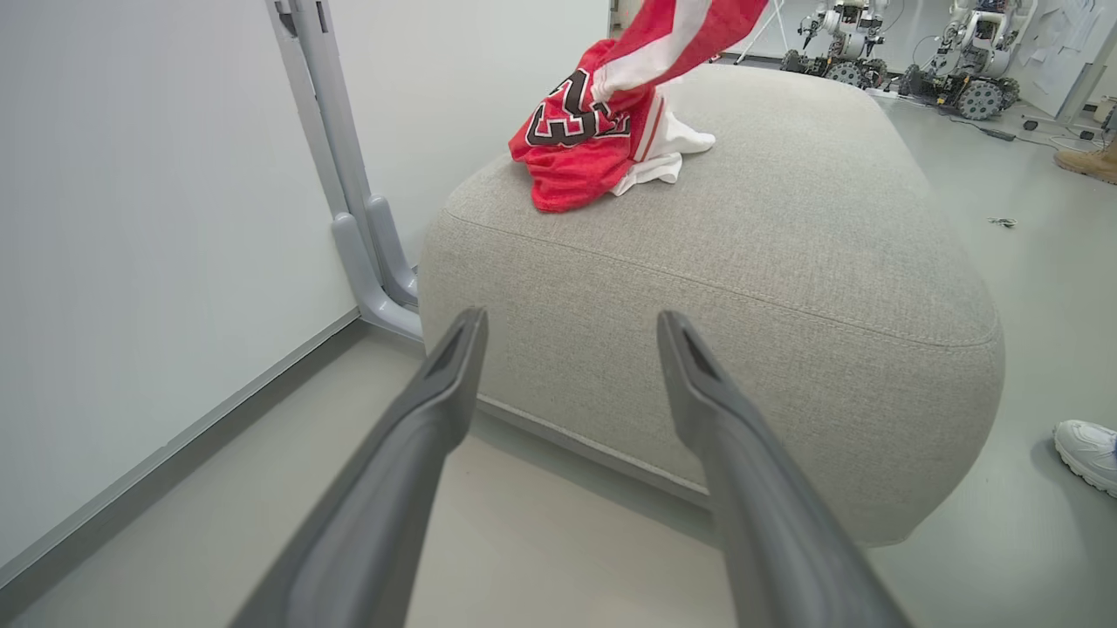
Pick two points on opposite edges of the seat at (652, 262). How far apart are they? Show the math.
Physical size ≈ 50.5 cm
Endpoints: (443, 206), (1005, 357)
Apparent size = √((1005 - 443)² + (357 - 206)²) = 582 px
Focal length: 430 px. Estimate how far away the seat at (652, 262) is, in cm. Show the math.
Depth = focal length · physical size / apparent size = 430 · 50.5 / 582 = 37.3 cm
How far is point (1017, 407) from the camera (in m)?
0.656
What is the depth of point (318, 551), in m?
0.053
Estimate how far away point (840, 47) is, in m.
2.544
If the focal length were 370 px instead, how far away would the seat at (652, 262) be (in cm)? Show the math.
Depth = focal length · physical size / apparent size = 370 · 50.5 / 582 = 32.1 cm
